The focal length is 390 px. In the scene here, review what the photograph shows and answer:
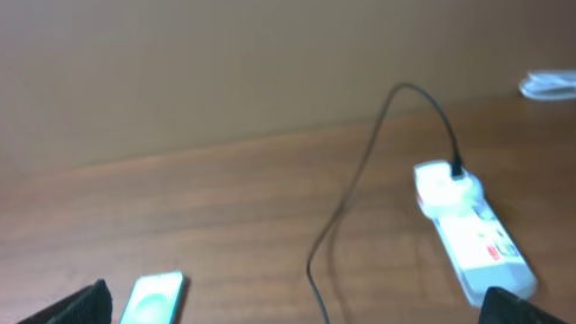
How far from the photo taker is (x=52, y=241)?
2.040 feet

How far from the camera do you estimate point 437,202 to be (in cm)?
42.5

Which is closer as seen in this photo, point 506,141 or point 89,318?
point 89,318

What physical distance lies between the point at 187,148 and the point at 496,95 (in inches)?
22.79

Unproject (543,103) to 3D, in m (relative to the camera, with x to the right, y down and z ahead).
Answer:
(0.416, -0.095, 0.612)

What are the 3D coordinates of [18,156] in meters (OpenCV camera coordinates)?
(-0.562, -0.011, 0.804)

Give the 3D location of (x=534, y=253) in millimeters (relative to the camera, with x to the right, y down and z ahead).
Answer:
(263, 98, 401)

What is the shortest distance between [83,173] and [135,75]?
0.828ft

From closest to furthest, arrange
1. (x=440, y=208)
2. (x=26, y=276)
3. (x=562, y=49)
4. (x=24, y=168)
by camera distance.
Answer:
(x=440, y=208)
(x=26, y=276)
(x=562, y=49)
(x=24, y=168)

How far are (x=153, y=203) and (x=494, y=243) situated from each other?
1.657ft

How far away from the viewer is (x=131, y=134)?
75.4 centimetres

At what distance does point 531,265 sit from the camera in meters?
0.39

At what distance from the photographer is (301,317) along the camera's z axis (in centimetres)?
40.7

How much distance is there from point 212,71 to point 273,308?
0.41 m

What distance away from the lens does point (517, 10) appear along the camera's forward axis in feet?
1.89

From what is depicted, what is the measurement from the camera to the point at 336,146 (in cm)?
65.2

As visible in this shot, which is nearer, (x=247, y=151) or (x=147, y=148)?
(x=247, y=151)

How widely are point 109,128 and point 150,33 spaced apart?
8.77 inches

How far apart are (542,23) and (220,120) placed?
55.6cm

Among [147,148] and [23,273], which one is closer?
[23,273]

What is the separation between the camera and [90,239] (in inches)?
23.78

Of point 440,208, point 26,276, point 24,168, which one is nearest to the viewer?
point 440,208

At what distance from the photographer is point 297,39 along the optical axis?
0.62m
